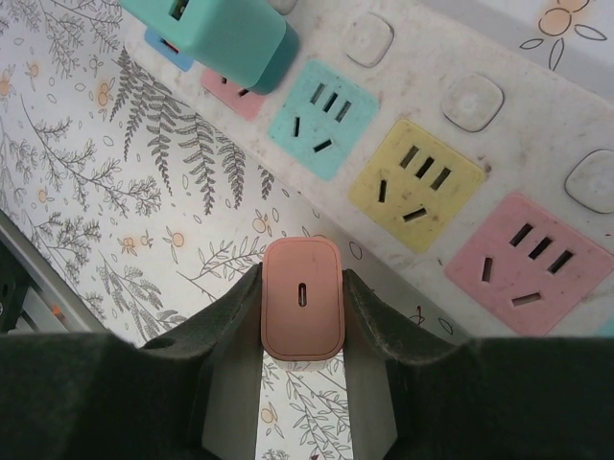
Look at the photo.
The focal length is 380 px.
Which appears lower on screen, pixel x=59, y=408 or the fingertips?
pixel x=59, y=408
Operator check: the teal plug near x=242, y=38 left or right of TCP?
left
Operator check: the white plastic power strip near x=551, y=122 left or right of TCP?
right
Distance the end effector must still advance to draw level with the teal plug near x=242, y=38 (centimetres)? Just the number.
3.6
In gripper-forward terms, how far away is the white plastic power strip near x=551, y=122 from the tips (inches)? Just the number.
0.4
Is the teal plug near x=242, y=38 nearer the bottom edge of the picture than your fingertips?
no
